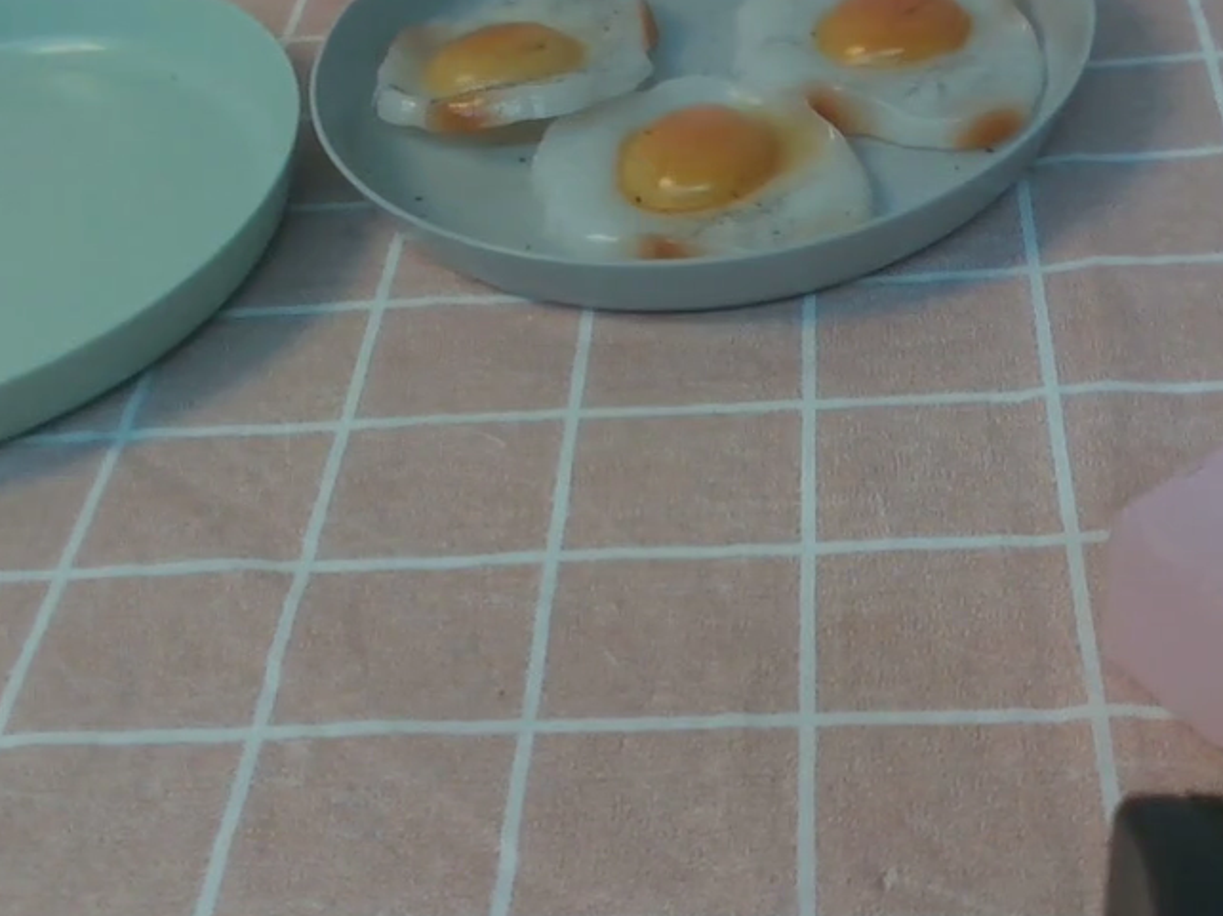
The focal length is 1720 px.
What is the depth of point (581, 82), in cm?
42.3
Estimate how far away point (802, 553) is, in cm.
31.9
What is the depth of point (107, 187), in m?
0.428
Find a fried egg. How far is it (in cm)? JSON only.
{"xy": [900, 39], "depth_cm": 42.6}
